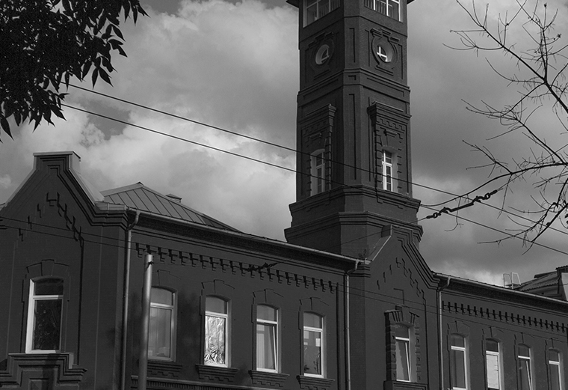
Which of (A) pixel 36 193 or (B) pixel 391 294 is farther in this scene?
(B) pixel 391 294

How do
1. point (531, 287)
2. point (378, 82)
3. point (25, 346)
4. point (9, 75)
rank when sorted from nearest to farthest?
1. point (9, 75)
2. point (25, 346)
3. point (378, 82)
4. point (531, 287)

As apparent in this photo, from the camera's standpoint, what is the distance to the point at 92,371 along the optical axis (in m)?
24.1

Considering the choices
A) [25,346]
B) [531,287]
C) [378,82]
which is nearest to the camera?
[25,346]

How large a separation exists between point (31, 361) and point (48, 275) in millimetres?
2404

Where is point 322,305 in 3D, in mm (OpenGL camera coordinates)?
(1206, -3449, -29839)

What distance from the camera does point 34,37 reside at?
8.84 metres

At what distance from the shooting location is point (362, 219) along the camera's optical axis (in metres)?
32.0

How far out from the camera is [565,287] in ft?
136

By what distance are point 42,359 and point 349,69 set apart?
15867 mm

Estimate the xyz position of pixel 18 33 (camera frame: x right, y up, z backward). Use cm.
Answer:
(-244, 148, -870)

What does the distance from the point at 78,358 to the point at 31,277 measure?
102 inches

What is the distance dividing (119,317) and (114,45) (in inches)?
658

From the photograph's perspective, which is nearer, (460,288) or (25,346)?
(25,346)

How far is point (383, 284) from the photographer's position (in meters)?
31.3

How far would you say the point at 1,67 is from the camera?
28.6ft

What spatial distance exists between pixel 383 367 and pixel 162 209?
866cm

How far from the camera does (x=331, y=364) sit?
29389mm

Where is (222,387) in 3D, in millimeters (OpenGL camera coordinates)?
(-1722, -5373, -26371)

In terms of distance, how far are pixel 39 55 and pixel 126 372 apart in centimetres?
1673

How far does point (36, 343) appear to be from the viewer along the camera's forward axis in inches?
975

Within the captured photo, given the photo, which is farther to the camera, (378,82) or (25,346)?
(378,82)

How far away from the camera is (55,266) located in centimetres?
2519
